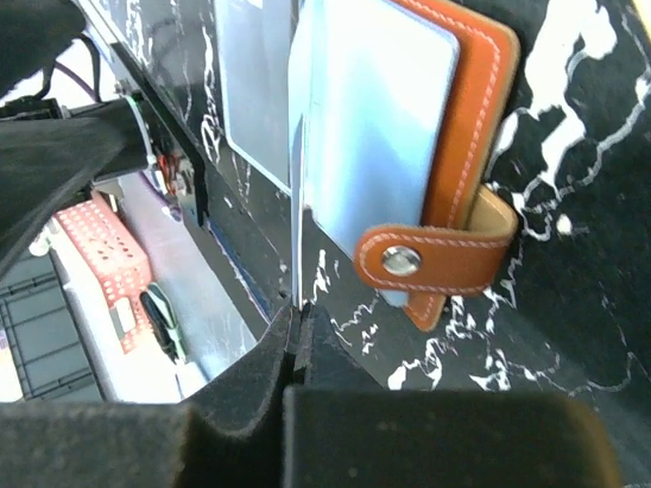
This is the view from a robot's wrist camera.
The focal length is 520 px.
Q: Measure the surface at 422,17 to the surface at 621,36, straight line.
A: 0.047 m or so.
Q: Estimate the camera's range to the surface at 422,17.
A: Estimated at 0.128 m.
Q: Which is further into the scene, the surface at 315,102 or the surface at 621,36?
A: The surface at 315,102 lies farther out.
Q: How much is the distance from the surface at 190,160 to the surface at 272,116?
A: 0.186 m or so.
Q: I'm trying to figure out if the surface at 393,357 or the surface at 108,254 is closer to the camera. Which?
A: It looks like the surface at 393,357 is nearer.
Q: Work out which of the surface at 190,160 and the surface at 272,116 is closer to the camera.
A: Closer: the surface at 272,116
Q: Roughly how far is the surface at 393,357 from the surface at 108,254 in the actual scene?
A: Estimated: 0.652 m.
